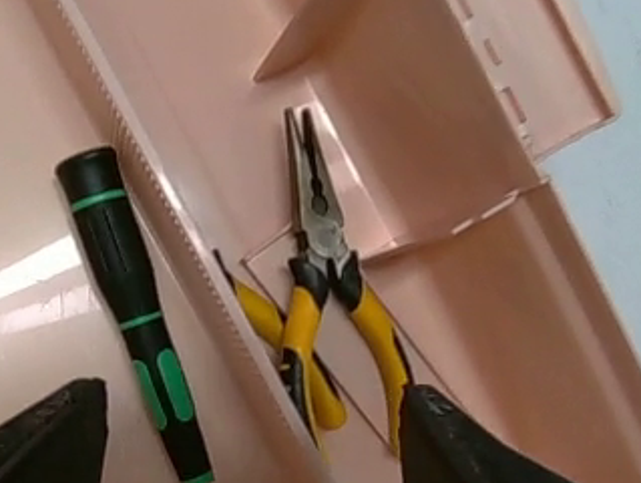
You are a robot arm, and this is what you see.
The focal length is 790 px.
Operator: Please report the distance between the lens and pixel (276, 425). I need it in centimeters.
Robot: 20.5 centimeters
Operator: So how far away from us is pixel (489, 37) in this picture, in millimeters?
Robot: 305 millimeters
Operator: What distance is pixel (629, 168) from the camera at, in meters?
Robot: 0.439 meters
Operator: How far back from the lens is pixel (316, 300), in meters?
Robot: 0.345 meters
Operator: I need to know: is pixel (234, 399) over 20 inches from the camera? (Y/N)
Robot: N
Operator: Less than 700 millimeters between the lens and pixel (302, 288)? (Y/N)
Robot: Y
